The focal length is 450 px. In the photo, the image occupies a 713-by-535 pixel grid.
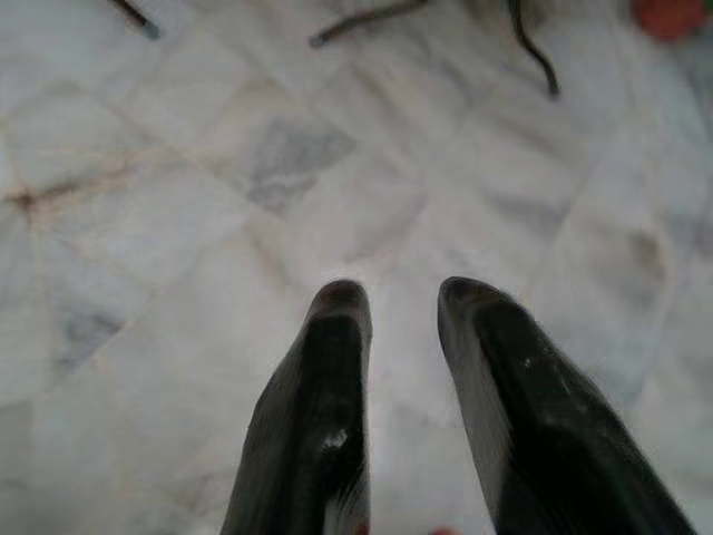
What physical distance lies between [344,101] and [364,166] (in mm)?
163

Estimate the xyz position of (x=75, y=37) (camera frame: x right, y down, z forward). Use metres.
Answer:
(-0.558, -0.445, 0.881)

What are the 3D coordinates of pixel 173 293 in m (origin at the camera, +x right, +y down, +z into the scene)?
(-0.322, 0.053, 0.781)

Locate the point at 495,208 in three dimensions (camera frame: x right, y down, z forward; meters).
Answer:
(0.306, -0.121, 1.007)

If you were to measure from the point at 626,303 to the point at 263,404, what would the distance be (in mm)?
1143

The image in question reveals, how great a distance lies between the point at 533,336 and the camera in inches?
2.70

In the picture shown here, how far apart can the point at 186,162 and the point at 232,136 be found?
10.4cm

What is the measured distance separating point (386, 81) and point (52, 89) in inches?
26.71

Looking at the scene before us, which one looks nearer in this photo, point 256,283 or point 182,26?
point 256,283

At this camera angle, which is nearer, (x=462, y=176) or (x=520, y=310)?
(x=520, y=310)

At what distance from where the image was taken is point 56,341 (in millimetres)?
694

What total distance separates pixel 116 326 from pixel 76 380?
97 millimetres

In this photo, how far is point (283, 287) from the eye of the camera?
2.718ft

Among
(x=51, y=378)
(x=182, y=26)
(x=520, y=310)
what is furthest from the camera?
(x=182, y=26)

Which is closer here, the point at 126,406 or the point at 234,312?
the point at 126,406

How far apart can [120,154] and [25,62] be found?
0.254 meters

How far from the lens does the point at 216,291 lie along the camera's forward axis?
80.0 cm

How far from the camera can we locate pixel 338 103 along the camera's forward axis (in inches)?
38.75

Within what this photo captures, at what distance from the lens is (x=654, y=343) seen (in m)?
1.004

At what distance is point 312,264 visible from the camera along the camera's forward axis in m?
0.854

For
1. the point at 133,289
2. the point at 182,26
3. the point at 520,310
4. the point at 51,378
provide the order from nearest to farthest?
the point at 520,310
the point at 51,378
the point at 133,289
the point at 182,26

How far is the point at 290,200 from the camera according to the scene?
0.883 meters

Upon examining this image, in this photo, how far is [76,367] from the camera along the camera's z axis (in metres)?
0.689
